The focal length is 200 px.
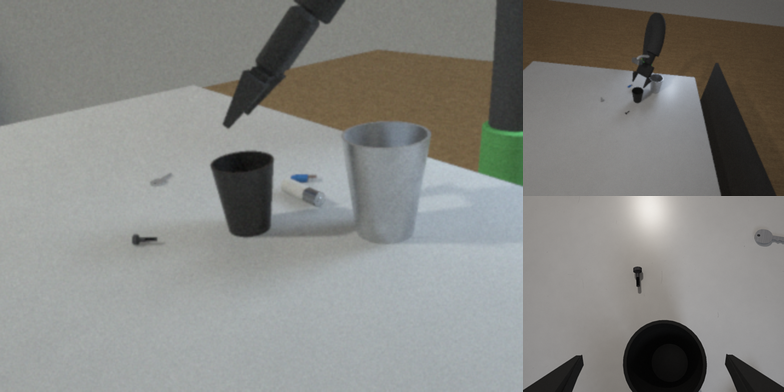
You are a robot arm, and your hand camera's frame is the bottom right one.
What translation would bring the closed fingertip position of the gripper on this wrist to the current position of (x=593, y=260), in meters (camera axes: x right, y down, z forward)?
(-0.090, -0.089, 0.178)

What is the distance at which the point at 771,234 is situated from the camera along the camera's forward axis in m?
0.27

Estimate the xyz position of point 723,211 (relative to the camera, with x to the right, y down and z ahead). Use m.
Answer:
(0.103, -0.121, 0.296)

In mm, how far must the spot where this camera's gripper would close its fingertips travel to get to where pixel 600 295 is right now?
178

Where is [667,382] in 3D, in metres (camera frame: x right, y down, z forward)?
(0.015, 0.098, 0.223)

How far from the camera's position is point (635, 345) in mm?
182

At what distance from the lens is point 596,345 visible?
257mm

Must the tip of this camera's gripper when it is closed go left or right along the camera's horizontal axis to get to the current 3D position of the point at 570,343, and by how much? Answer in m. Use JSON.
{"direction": "left", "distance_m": 0.108}

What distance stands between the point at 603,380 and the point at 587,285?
12.9 centimetres

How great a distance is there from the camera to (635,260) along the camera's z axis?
0.949 feet

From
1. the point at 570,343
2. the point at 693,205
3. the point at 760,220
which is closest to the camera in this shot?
the point at 570,343

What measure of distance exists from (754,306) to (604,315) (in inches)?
7.49

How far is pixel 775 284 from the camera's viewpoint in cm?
25.1

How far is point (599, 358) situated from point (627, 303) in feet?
0.25

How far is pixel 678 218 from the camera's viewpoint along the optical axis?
303 mm

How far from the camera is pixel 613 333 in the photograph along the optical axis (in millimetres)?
259

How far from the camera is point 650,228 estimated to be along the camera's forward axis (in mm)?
304

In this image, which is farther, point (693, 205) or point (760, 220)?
point (693, 205)

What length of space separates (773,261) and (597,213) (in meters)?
0.27

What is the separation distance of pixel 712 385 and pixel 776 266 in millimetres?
168

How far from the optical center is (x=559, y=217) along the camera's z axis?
0.34 meters

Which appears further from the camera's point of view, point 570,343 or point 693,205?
point 693,205

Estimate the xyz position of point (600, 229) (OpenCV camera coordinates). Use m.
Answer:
(-0.083, -0.101, 0.316)

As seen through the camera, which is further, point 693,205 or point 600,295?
point 693,205

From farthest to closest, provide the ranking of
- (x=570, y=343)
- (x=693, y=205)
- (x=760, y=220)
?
(x=693, y=205)
(x=760, y=220)
(x=570, y=343)

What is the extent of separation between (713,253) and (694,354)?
0.484 feet
